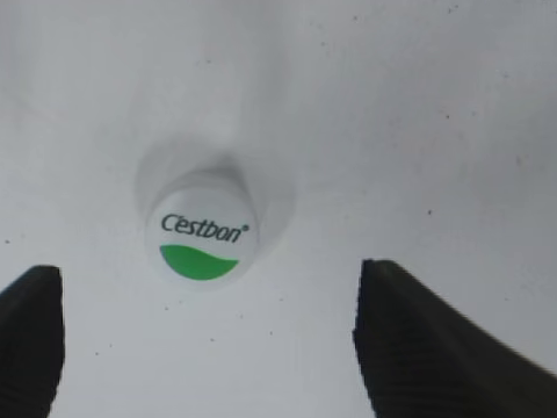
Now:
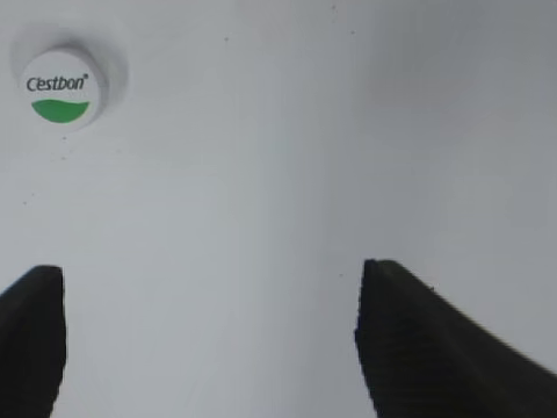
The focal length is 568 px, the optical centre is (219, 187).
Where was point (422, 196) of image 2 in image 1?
out of view
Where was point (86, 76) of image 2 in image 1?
[246, 227]
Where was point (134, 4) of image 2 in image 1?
[325, 142]
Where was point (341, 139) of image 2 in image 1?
hidden
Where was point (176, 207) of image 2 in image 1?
[296, 396]
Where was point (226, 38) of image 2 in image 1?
[429, 211]
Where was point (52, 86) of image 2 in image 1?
[196, 230]
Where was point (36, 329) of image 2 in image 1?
on the gripper
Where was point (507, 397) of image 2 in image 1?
on the gripper
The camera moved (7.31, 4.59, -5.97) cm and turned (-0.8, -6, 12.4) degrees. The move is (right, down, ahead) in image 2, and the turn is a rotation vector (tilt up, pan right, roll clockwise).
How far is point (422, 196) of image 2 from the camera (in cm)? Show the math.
In image 1: out of view, so can't triangulate
Depth: about 23.0 cm
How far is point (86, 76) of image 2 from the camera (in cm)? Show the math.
In image 1: (246, 227)
Lens distortion: small
Corrected for the turn = (246, 227) rotated by (0.8, 6, -12.4) degrees = (313, 206)
Shift in x = 313 - 86 = 227 px
Pixels from centre = 313 - 219 = 94 px
Depth = (focal length * move right - pixels from centre * move ahead) / shift = (568 * 7.31 - 94 * (-5.97)) / 227 = (4152.08 - (-561.18)) / 227 = 4713.26 / 227 = 20.8 cm
